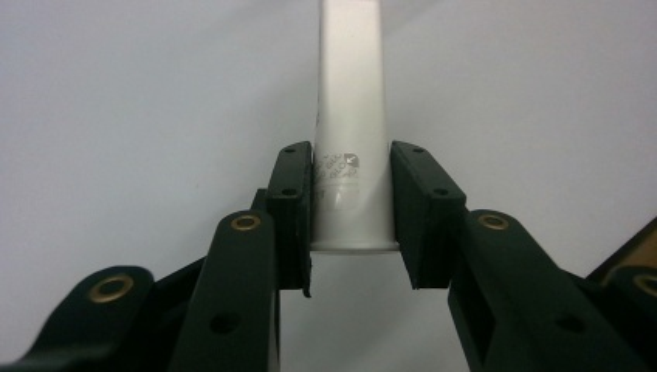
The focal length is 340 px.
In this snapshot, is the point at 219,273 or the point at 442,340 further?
the point at 442,340

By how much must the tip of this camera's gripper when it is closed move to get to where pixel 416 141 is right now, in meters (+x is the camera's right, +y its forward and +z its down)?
(0.033, 0.055, -0.024)

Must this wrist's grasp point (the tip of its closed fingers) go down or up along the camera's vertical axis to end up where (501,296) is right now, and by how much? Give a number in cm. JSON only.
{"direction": "down", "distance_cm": 1.7}

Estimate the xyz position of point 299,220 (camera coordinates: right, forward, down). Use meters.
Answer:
(-0.007, 0.081, 0.008)

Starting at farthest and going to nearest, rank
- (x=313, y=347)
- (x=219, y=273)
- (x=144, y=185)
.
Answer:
(x=144, y=185) → (x=313, y=347) → (x=219, y=273)

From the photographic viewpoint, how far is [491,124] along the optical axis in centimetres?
16.9

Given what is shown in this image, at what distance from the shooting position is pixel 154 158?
0.16 m

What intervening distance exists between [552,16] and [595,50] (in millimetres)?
30

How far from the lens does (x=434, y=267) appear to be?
8.3cm

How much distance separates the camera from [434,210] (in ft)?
0.26

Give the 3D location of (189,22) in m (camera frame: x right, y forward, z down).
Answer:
(-0.079, 0.191, -0.093)

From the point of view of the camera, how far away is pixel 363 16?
3.78 inches

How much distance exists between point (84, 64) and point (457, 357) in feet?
0.77

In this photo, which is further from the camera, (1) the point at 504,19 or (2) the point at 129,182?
(1) the point at 504,19

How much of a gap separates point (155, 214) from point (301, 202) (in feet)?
0.35

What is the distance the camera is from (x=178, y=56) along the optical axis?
18.3 centimetres

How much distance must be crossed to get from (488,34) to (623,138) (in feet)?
0.28

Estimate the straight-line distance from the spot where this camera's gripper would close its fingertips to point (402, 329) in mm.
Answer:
68

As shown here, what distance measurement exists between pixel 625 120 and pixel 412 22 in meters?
0.12

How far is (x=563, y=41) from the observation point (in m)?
0.18

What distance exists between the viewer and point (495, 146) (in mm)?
166

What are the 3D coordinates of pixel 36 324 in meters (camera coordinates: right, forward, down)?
(-0.123, 0.141, 0.058)

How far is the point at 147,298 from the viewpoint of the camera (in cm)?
6.0

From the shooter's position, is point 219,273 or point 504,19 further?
point 504,19

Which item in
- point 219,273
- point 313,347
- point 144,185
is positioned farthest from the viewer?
point 144,185

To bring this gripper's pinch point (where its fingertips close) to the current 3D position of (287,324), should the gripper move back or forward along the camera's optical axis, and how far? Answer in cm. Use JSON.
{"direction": "forward", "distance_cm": 2.9}

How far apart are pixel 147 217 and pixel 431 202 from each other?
0.13 metres
